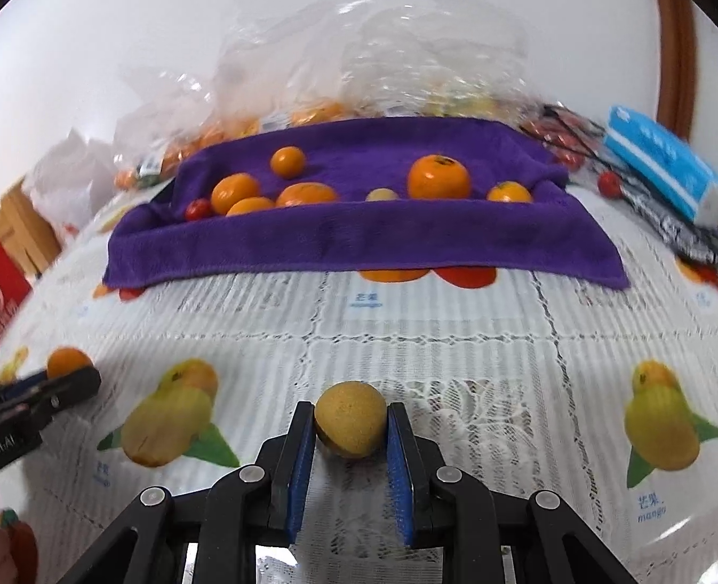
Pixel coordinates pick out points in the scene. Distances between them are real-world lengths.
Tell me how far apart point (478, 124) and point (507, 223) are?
7.69 inches

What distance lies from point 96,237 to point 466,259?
0.428 metres

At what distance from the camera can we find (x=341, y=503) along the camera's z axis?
3.83 inches

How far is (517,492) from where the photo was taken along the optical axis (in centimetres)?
9.1

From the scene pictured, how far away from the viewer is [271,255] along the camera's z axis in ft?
0.639

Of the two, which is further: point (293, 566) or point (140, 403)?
point (140, 403)

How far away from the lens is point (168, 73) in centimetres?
28.3

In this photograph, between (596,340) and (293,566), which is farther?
(596,340)

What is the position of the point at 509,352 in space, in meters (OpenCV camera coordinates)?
(0.070, 0.026, 0.140)

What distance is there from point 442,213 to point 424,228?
13mm

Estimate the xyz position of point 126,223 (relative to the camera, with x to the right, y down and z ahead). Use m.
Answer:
(-0.195, -0.064, 0.224)

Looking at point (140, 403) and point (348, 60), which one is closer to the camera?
point (140, 403)

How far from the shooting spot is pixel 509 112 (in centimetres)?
28.0

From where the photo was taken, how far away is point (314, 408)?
4.28 inches

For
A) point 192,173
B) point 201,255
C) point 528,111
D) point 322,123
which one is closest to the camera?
point 201,255

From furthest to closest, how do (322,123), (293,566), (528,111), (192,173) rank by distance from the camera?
(322,123)
(192,173)
(528,111)
(293,566)

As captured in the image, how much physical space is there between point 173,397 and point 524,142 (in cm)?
35.6

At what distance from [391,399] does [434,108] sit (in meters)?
0.321

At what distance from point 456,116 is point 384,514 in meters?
0.354

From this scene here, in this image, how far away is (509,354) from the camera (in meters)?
0.139

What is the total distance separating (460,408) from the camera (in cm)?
12.3

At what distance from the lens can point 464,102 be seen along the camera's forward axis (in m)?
0.298

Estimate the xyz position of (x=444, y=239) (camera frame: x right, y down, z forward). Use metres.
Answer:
(0.047, -0.030, 0.177)
